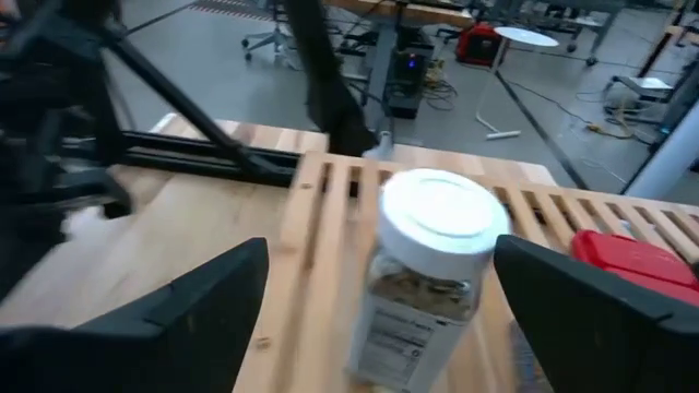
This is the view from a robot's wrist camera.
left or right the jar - Right
